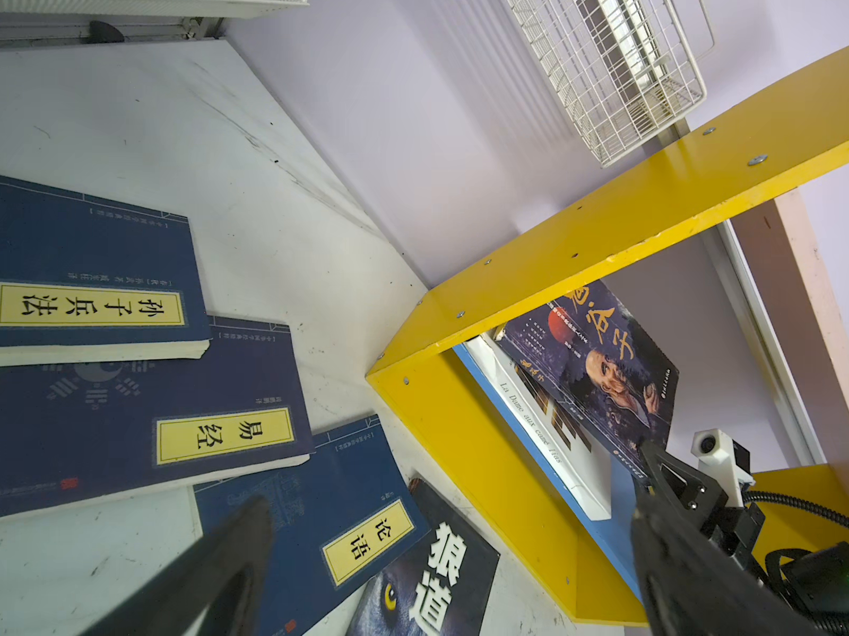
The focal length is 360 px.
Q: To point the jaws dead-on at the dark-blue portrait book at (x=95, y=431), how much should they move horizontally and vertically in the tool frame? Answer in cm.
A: Go 23.1 centimetres left and 8.0 centimetres down.
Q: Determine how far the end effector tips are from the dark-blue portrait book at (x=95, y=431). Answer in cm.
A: The gap is 27.1 centimetres.
